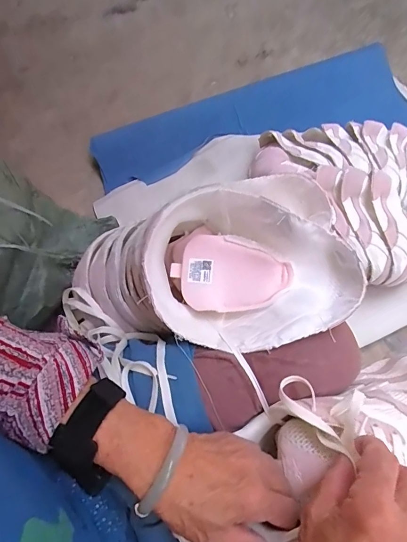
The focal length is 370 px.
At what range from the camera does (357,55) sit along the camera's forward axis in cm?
91.6

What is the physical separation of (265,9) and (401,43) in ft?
1.348

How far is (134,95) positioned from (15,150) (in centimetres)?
37.2

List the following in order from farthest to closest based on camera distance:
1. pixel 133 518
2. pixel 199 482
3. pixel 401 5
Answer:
pixel 401 5 → pixel 133 518 → pixel 199 482

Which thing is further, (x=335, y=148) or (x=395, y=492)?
(x=335, y=148)

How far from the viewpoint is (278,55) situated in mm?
1066

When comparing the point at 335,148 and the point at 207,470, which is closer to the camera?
the point at 207,470

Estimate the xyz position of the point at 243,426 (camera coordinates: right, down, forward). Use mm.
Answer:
(38, 146, 353)

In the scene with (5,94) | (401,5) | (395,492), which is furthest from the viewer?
(401,5)

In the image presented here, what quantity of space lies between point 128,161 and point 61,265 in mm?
312

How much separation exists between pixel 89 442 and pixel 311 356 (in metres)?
0.202

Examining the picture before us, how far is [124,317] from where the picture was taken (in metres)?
0.441

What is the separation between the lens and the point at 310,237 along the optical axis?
347 millimetres

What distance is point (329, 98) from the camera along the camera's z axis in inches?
34.79

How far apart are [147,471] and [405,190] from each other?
653mm

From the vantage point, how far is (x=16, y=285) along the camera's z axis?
25.54 inches

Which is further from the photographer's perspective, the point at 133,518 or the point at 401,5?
the point at 401,5

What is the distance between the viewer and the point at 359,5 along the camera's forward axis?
1117 millimetres

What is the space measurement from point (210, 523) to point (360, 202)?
1.771 ft

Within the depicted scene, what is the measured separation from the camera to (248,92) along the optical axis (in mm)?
874

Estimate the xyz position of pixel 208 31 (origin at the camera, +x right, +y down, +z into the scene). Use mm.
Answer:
(15, -668, 1042)

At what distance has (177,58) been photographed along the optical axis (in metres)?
1.068

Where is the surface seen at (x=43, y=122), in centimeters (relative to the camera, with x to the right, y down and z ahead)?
(-44.8, -41.5, 104.5)
